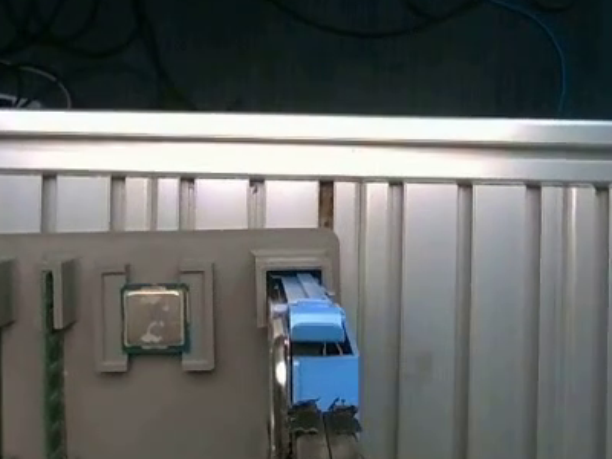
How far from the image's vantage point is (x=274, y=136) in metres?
0.345

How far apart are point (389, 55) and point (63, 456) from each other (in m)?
1.007

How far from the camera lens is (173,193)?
13.46 inches

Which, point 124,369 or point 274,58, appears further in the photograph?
point 274,58

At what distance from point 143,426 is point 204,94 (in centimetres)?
90.3

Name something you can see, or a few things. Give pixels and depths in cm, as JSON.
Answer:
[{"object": "green memory stick", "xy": [54, 386], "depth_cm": 32.0}, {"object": "grey holder plate", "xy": [231, 432], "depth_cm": 34.2}, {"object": "disk", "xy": [317, 346], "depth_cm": 19.4}, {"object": "processor chip", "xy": [155, 317], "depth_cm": 32.4}]

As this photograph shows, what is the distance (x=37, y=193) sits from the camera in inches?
13.22

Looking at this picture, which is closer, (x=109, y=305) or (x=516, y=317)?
(x=109, y=305)

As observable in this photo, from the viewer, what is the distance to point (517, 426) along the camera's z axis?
36.2 centimetres

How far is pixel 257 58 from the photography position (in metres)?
1.155

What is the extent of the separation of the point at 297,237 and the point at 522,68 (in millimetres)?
1004

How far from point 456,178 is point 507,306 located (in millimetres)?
79

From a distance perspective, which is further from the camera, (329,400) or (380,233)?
(380,233)

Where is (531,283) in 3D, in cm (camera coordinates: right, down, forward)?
(12.9, 3.1, 36.1)

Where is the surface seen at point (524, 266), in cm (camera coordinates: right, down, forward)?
(12.5, 2.1, 36.0)

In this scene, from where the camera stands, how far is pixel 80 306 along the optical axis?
1.083ft

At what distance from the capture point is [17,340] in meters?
0.330

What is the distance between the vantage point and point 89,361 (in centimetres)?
33.5
